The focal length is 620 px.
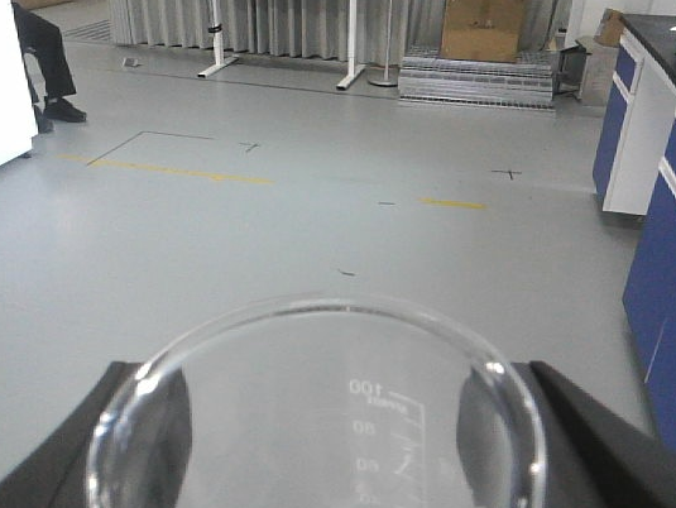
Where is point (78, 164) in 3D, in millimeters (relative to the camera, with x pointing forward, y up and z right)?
(2948, 424, -1230)

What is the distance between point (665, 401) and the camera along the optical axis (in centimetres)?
142.0

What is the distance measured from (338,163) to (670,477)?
2996mm

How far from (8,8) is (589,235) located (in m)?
2.602

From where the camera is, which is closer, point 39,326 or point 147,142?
point 39,326

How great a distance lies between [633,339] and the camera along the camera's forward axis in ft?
6.126

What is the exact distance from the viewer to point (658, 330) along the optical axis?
1.534 meters

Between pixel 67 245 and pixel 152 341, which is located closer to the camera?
pixel 152 341

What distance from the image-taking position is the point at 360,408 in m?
0.114

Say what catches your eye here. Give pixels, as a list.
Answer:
- beaker (316, 426)

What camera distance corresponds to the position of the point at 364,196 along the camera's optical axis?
2.706m

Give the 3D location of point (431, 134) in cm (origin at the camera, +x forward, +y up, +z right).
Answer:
(344.3, 66.2, 51.6)

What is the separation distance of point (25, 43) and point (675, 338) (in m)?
3.299

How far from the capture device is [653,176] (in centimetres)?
231.5

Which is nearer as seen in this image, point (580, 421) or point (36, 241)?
point (580, 421)

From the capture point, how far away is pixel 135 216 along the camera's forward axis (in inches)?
97.49

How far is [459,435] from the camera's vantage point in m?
0.109

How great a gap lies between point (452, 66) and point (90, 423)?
4.280 m
